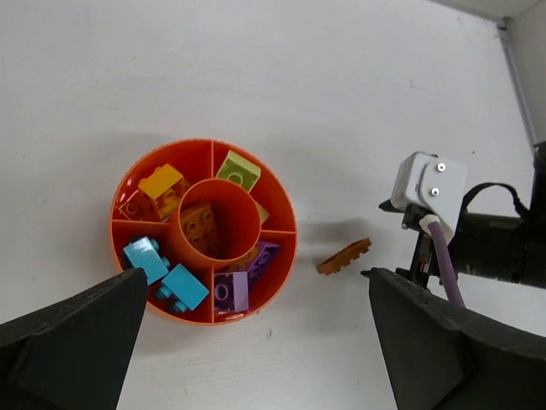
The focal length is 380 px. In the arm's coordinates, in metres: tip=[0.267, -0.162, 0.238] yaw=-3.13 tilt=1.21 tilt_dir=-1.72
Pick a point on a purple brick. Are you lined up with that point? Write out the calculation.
Purple brick: pixel (230, 284)
Spot straight below the gripper: (184, 308)
Gap right in the picture: about 0.035 m
Gap up in the picture: about 0.021 m
Picture right, in the arm's axes = (cos(yaw), sin(yaw)) = (cos(-3.13), sin(-3.13)) = (-1.000, -0.012)
Picture up, in the arm's axes = (-sin(yaw), cos(yaw)) = (0.012, -1.000)
Move = gap right * picture right + gap up * picture up = 0.035 * (-1.000, -0.012) + 0.021 * (0.012, -1.000) = (-0.035, -0.021) m
Goal = tip + move = (0.267, -0.162) + (-0.035, -0.021) = (0.232, -0.183) m
Distance to move = sqrt((-0.035)^2 + (-0.021)^2) = 0.041 m
Lined up (within 0.02 m)? 0.041 >= 0.02, so no
